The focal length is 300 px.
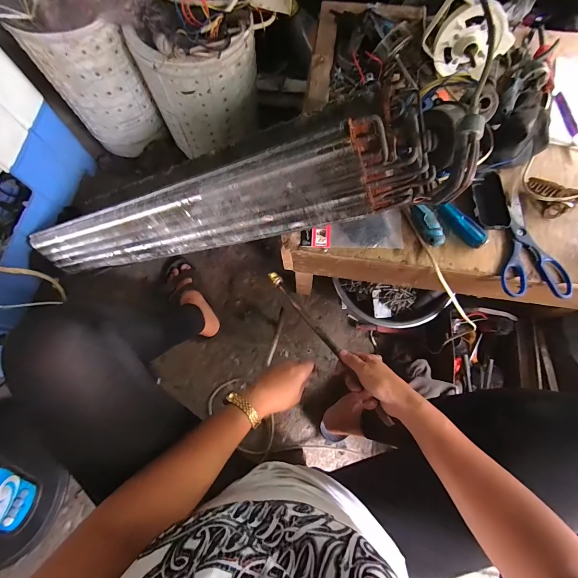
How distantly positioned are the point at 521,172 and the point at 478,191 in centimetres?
8.2

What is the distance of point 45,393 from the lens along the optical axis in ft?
1.138

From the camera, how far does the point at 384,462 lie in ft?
1.616

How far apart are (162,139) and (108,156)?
0.216m

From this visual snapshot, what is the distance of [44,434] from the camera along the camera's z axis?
1.182ft

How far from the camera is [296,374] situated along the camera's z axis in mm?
477

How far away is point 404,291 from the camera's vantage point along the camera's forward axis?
2.418 ft

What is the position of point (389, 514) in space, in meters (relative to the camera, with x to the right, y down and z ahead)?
(0.155, 0.345, 0.453)

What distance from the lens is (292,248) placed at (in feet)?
1.701

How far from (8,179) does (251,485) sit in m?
1.079

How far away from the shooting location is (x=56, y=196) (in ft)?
2.785

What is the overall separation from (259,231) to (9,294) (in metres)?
0.666

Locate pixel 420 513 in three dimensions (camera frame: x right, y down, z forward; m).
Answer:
(0.196, 0.333, 0.440)

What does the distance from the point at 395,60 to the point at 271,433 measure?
33.55 inches

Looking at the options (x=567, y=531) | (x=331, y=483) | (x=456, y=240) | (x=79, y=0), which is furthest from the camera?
(x=79, y=0)

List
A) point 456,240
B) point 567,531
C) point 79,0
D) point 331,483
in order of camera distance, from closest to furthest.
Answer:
1. point 567,531
2. point 331,483
3. point 456,240
4. point 79,0

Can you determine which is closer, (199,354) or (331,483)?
(331,483)

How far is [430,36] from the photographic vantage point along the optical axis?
56.1 cm

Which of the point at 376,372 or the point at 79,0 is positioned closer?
the point at 376,372

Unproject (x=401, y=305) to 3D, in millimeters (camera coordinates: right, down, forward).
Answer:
(282, 41, 743)

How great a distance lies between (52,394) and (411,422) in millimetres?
445

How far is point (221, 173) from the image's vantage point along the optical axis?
0.438 m

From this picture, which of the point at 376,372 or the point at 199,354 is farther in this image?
the point at 199,354
